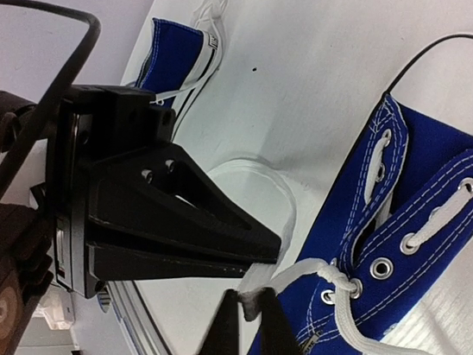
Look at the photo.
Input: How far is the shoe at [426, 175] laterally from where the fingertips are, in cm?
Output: 7.5 right
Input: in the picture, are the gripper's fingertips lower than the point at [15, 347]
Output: no
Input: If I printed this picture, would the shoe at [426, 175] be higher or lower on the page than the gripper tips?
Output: higher
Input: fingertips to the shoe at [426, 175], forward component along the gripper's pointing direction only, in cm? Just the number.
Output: 3.6
